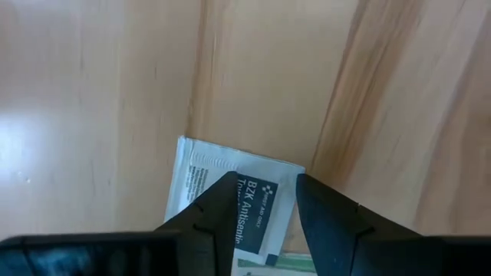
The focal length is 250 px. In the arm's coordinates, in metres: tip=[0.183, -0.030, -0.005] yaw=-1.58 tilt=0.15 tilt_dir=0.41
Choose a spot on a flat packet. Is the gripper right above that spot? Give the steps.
Flat packet: at (258, 209)
Spot straight below the gripper: (270, 183)
Gap right in the picture ≈ -0.005 m
Gap up in the picture ≈ -0.013 m
Picture right, in the arm's axes = (cos(yaw), sin(yaw)) = (cos(-1.58), sin(-1.58)) = (-0.009, -1.000)
Picture up, in the arm's axes = (-sin(yaw), cos(yaw)) = (1.000, -0.009)
Move = gap right × picture right + gap up × picture up = -0.005 × (-0.009, -1.000) + (-0.013) × (1.000, -0.009) = (-0.013, 0.005) m
Goal = tip + move = (0.183, -0.030) + (-0.013, 0.005) = (0.170, -0.025) m
Length of the move = √((-0.013)² + 0.005²) = 0.014 m
Lined up (within 0.02 m)? 0.014 < 0.02, so yes
